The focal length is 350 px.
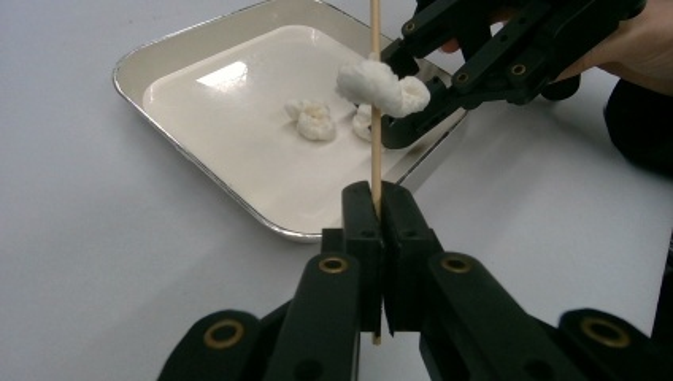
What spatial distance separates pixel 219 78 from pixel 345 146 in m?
0.086

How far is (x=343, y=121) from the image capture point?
19.6 centimetres

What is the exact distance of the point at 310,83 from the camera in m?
0.211

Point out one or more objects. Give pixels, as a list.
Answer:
- thin wooden skewer [376, 135]

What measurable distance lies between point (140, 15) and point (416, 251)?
252 mm

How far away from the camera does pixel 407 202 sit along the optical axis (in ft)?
0.279

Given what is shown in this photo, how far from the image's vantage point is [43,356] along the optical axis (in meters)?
0.111

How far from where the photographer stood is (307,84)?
0.210 m

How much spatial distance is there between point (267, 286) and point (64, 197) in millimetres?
95

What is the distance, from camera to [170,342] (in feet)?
0.391

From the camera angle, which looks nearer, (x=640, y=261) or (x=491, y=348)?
(x=491, y=348)

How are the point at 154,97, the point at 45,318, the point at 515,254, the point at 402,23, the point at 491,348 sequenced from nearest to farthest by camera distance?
1. the point at 491,348
2. the point at 45,318
3. the point at 515,254
4. the point at 154,97
5. the point at 402,23

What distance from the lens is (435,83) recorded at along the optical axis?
0.161m

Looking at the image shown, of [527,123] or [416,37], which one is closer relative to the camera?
[416,37]

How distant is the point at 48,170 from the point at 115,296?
7.1 centimetres

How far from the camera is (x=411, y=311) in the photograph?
0.073 meters

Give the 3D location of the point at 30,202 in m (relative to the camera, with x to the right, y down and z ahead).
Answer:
(-0.126, 0.005, 0.141)

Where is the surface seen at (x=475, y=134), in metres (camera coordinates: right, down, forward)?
(0.085, -0.035, 0.211)
